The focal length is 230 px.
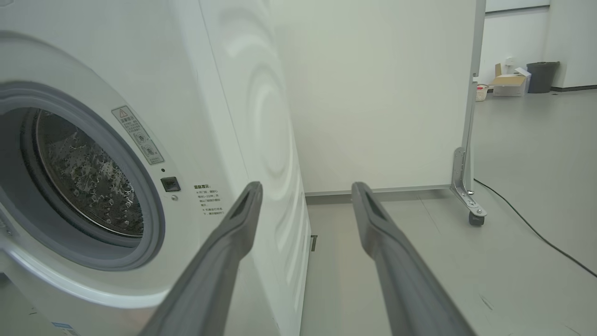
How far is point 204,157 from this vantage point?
0.276 metres

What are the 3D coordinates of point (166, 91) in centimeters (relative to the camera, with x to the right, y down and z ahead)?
(-14.4, -10.1, 24.6)

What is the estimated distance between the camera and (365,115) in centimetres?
86.8

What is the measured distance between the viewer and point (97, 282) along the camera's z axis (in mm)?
449

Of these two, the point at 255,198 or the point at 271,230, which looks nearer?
the point at 255,198

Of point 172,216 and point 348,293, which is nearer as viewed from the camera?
point 172,216

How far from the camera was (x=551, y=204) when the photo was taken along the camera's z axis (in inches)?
33.29

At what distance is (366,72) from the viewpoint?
804 millimetres

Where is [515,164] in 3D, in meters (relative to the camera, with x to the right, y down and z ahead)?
(1.136, -0.098, 1.154)

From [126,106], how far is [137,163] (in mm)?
77

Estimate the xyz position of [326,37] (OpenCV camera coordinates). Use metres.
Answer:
(0.093, -0.498, 0.772)

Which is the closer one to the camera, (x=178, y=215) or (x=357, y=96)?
(x=178, y=215)

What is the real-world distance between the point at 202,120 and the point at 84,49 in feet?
0.489

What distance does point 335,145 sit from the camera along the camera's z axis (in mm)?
934

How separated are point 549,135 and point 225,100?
2.104 meters

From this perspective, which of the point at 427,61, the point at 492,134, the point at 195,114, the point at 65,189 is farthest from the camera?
the point at 492,134

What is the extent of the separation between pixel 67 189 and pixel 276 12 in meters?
0.781

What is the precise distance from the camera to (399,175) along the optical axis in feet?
3.134

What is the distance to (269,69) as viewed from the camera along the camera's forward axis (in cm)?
51.6

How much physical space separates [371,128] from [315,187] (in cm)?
34.5

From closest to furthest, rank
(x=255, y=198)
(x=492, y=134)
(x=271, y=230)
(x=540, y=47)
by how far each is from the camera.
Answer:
(x=255, y=198) < (x=271, y=230) < (x=492, y=134) < (x=540, y=47)

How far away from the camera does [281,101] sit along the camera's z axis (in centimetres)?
59.3

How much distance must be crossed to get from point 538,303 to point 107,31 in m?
0.984
